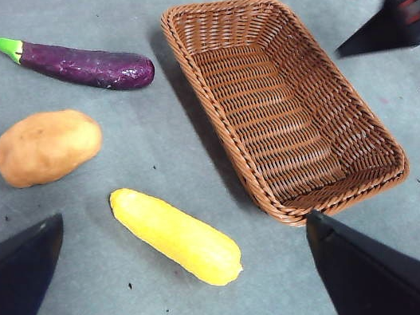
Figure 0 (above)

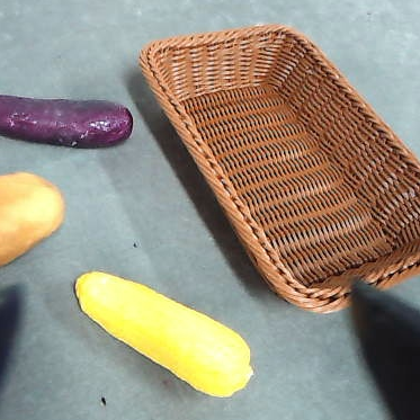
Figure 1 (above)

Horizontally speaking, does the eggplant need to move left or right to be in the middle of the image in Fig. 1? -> right
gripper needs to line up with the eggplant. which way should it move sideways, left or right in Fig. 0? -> left
